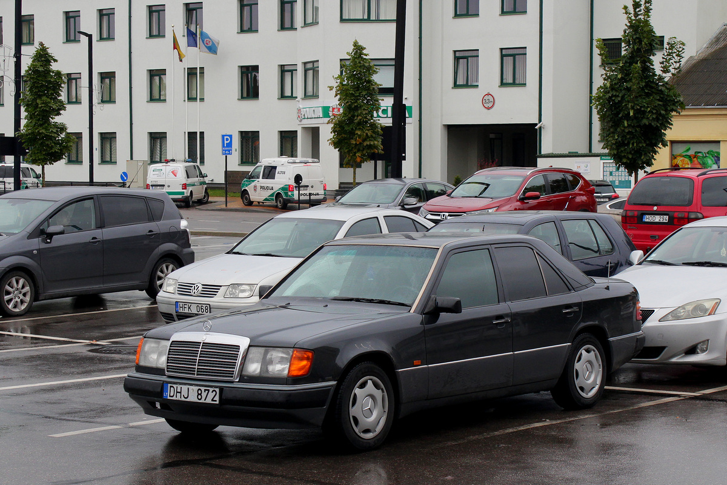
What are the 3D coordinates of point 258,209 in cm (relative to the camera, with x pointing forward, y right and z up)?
(4212, -478, 150)

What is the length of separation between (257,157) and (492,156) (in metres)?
13.0

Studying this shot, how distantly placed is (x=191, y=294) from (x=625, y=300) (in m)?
5.11

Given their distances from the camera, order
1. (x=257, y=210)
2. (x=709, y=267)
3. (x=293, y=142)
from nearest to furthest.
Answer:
(x=709, y=267)
(x=257, y=210)
(x=293, y=142)

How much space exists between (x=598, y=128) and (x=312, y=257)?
39.0 metres

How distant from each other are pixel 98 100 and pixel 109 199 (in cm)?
4353

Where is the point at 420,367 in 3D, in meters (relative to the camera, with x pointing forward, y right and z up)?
(6.46, 0.40, -0.87)

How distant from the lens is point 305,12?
47906mm

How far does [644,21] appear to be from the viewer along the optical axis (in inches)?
1071

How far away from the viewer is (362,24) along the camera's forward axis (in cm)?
4506

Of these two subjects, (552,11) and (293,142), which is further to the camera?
(293,142)

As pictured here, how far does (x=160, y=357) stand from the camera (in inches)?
251

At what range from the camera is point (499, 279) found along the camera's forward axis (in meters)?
7.23

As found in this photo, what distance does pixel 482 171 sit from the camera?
20.3 meters

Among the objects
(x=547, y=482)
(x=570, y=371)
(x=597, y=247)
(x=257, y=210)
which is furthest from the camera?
(x=257, y=210)

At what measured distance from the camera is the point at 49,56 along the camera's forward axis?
1497 inches

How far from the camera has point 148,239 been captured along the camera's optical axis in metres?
14.5

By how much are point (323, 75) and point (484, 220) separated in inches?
1418

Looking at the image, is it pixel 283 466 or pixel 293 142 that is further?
pixel 293 142

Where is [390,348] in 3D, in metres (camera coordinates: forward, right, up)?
(6.27, 0.18, -0.72)

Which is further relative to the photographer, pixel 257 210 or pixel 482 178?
pixel 257 210

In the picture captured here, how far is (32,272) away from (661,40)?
118 feet

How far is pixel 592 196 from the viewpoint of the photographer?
20219 millimetres
